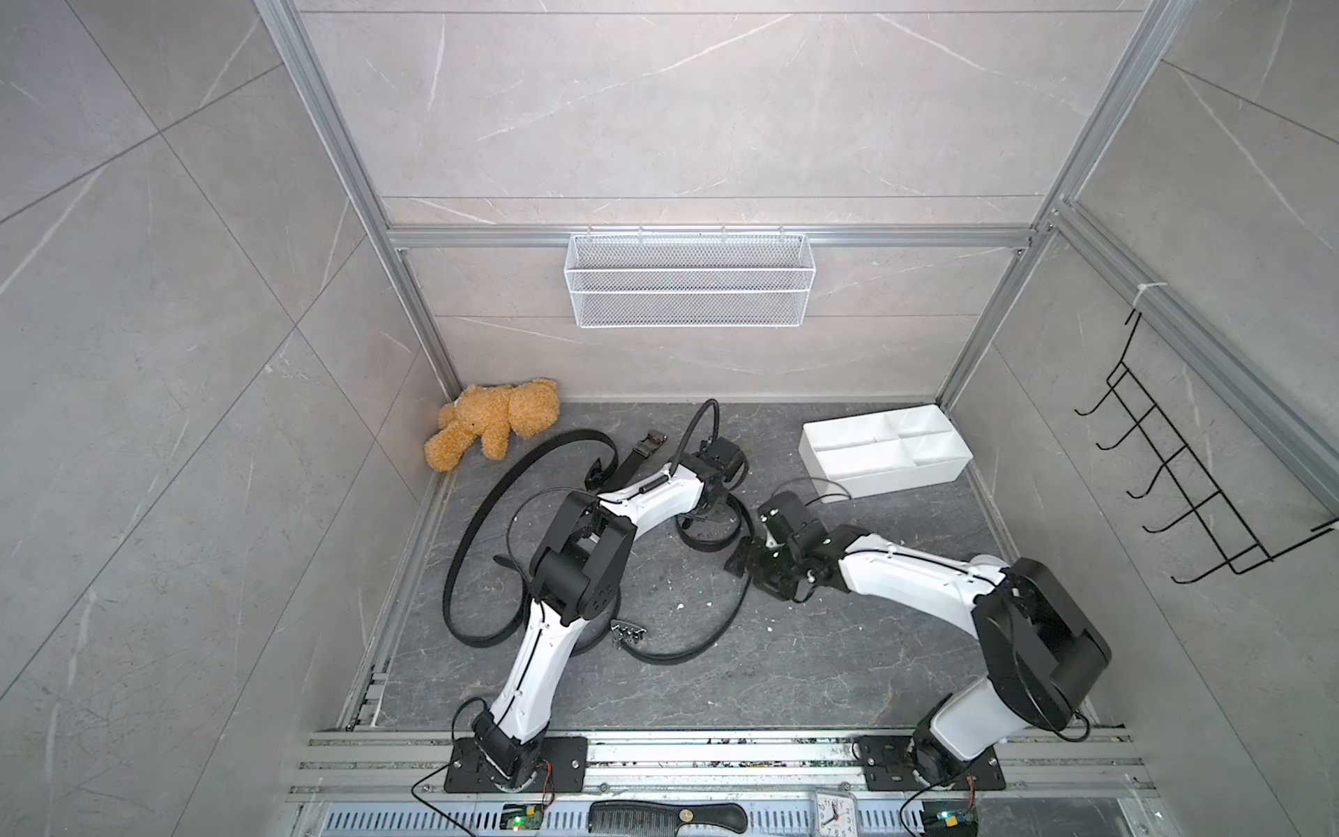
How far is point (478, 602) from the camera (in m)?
0.917
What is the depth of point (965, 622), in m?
0.502
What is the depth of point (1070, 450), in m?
0.915
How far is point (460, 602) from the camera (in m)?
0.918
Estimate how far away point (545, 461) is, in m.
1.122
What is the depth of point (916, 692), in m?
0.824
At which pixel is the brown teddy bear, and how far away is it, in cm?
(525, 409), 108.1 cm
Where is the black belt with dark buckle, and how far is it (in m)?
(608, 476), 1.073 m
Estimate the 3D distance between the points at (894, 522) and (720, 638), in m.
0.431
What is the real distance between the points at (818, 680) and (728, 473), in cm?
36.9
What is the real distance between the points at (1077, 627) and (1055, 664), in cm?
4.9
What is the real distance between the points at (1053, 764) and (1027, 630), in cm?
50.6
